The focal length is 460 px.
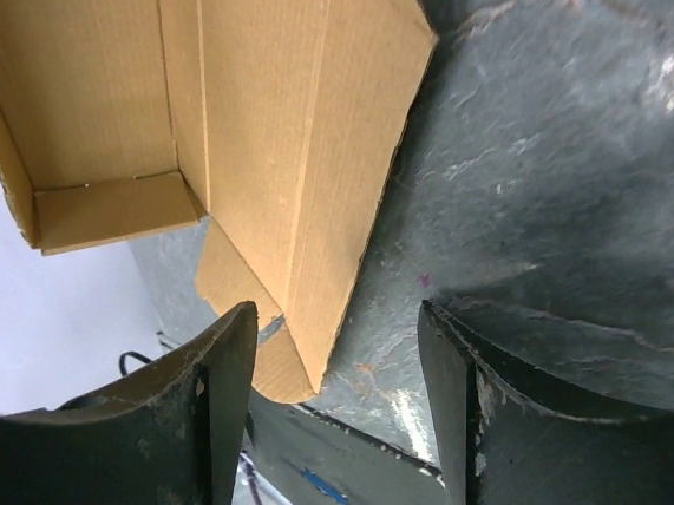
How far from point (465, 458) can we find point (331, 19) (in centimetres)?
12.3

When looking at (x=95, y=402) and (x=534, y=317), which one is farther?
(x=534, y=317)

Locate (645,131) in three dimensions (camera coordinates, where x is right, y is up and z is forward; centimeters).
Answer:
(5.5, 2.2, 8.2)

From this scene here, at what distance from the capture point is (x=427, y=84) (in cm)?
11.9

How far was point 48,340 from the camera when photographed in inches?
26.35

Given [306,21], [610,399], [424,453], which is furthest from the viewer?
[424,453]

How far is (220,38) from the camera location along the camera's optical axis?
0.199 metres

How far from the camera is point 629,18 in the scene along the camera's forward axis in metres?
0.078

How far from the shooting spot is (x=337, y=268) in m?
0.175

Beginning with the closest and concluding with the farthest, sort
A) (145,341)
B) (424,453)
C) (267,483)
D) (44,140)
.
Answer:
(424,453), (44,140), (267,483), (145,341)

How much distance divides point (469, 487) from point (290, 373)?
0.510 feet

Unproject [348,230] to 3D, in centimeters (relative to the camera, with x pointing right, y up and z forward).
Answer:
(0.4, 0.8, 16.2)

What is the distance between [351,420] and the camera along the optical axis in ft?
0.771

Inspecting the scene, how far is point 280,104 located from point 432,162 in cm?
7.7

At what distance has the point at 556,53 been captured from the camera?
0.090m

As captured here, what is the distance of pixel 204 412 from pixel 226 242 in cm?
20.0

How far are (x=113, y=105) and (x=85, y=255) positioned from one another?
51.1 cm

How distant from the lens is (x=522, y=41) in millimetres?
94

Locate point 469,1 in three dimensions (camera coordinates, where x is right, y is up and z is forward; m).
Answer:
(0.029, 0.055, 0.101)

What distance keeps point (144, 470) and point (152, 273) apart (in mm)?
541

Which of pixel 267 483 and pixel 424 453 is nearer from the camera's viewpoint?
pixel 424 453

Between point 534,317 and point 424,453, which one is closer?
point 534,317

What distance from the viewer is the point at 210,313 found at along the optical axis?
15.72 inches
